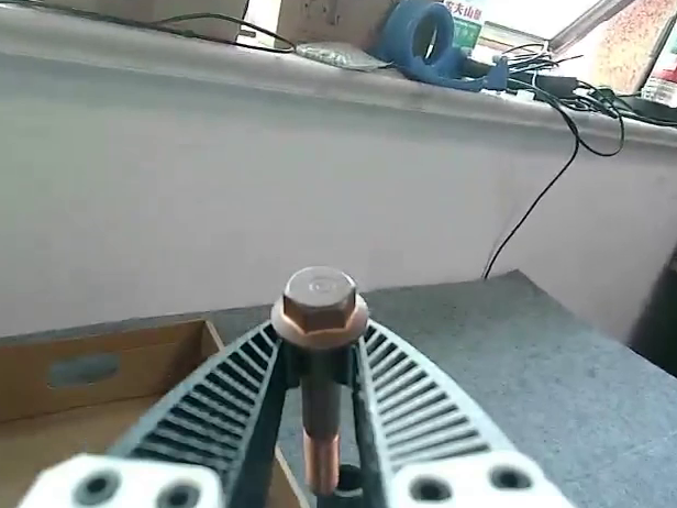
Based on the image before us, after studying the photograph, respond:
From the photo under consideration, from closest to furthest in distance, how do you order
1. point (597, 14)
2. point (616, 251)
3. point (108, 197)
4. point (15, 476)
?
point (15, 476)
point (108, 197)
point (616, 251)
point (597, 14)

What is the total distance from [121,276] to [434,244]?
1.262 ft

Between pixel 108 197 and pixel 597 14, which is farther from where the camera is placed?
pixel 597 14

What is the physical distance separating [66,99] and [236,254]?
8.17 inches

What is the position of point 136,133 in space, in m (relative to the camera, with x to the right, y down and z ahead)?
(-0.163, -0.097, 0.399)

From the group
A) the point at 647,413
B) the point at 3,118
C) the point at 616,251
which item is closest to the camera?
the point at 3,118

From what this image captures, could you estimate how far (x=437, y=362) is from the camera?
53.4 cm

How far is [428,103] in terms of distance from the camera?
0.510 meters

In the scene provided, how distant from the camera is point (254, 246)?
0.513 metres

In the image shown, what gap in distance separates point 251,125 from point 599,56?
1.151 meters

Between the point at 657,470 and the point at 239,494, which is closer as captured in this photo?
the point at 239,494

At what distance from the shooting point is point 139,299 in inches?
18.63

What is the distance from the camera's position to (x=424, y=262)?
0.662 metres

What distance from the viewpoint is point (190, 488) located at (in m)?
0.071

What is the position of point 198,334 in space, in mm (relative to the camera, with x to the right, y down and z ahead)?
(-111, 64, 394)

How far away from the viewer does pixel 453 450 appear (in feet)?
0.267

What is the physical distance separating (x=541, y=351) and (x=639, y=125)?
1.296 ft

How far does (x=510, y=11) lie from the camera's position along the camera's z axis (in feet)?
3.893

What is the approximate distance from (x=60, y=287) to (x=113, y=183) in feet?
0.344

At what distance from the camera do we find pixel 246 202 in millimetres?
483

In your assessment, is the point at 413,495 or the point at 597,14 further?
the point at 597,14

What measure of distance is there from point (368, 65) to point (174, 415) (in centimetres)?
41.6

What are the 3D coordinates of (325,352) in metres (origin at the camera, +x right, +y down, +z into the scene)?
(-0.003, 0.021, 0.108)
